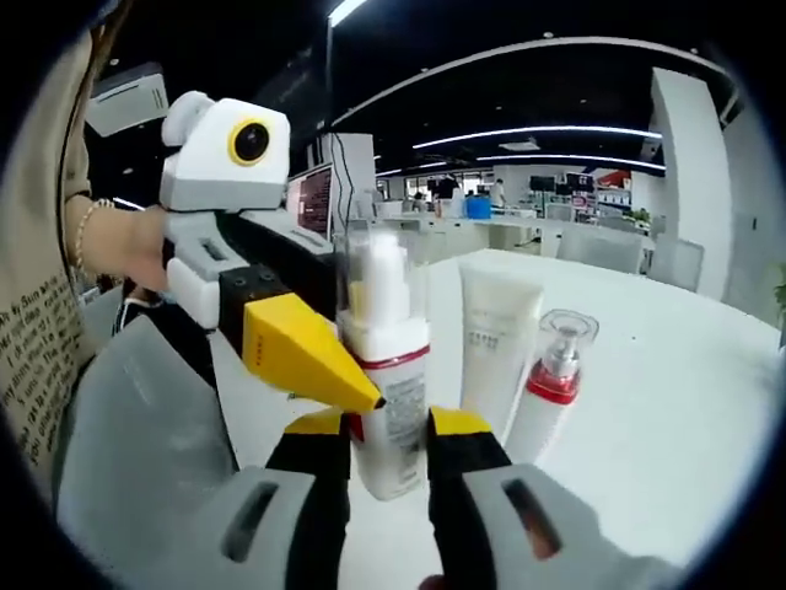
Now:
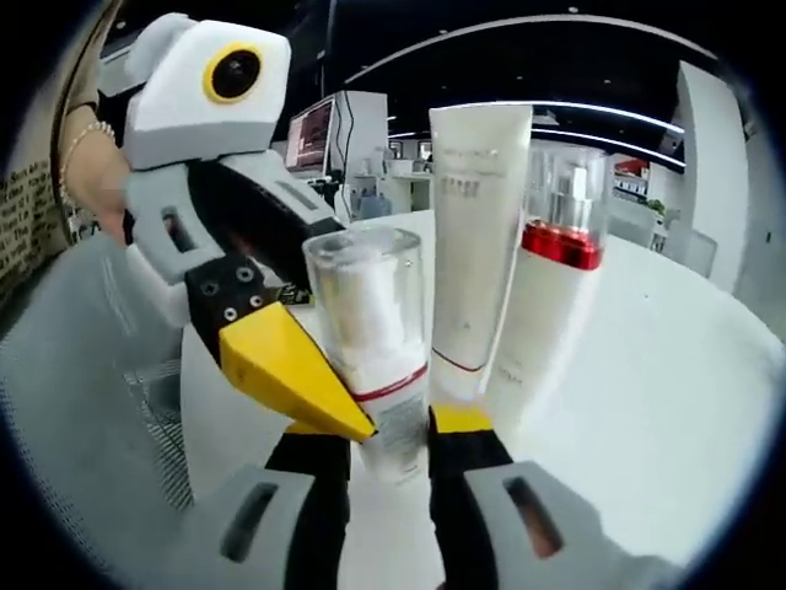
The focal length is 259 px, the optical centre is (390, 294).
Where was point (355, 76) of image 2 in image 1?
[342, 118]
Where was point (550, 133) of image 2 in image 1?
[532, 158]
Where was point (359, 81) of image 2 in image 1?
[345, 122]
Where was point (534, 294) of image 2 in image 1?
[533, 416]
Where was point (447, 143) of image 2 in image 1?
[476, 305]
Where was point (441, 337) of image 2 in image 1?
hidden
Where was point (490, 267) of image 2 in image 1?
[504, 395]
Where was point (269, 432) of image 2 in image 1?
hidden
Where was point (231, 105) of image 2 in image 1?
moved
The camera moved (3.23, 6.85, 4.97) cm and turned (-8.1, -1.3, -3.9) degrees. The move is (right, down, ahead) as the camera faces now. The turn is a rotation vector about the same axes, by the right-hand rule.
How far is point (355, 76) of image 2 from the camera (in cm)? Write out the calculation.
In image 1: (342, 118)
Lens distortion: too large to triangulate
Estimated depth ≈ 318.8 cm
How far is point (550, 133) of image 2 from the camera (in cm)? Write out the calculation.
In image 1: (532, 158)
Lens distortion: too large to triangulate
Estimated depth ≈ 418.3 cm
